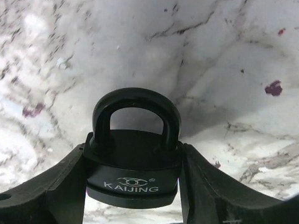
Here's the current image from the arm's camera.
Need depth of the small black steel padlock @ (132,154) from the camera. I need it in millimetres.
That's 128 millimetres.
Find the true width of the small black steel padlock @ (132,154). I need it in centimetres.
Maybe 5.2 centimetres.
